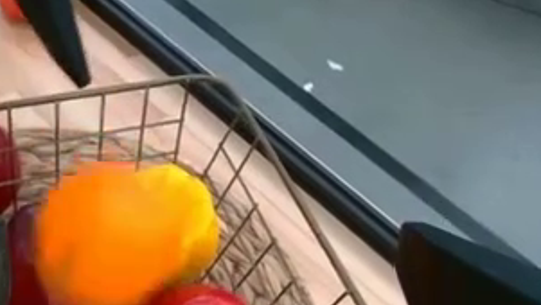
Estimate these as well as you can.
Q: Tell me the distance from the viewpoint to the orange fruit located at (121, 239). Roughly is fine. Tell me briefly.
A: The distance from the camera to the orange fruit located at (121, 239) is 320 millimeters.
Q: Pixel (83, 158) or pixel (486, 78), farther from camera? Tell me briefly.
A: Of pixel (83, 158) and pixel (486, 78), the one sitting further away is pixel (486, 78).
Q: How much distance separates the camera from pixel (191, 27)? Roughly is fine. Tell me briefly.
A: The camera sees pixel (191, 27) at a depth of 1894 millimeters.
Q: In three-dimensional space, how far apart are the orange fruit located at (121, 239) and pixel (191, 27)? Roughly is fine. Tell me briefly.
A: As the crow flies, the orange fruit located at (121, 239) to pixel (191, 27) is 1649 millimeters.
Q: Please give distance of pixel (486, 78) from pixel (110, 214). Roughly is fine. Tell me briefly.
A: Taking depth into account, pixel (486, 78) and pixel (110, 214) are 2055 millimeters apart.
Q: distance camera pixel (286, 18)
Roughly is fine. Tell me briefly.
A: Pixel (286, 18) appears at a camera distance of 2074 millimeters.
Q: From this vantage point, how far off is pixel (51, 108)? Roughly is fine. Tell me briefly.
A: From the viewpoint of this photo, pixel (51, 108) is 492 millimeters away.
Q: Pixel (110, 214): more than 180 millimeters from the lens or not?
A: yes
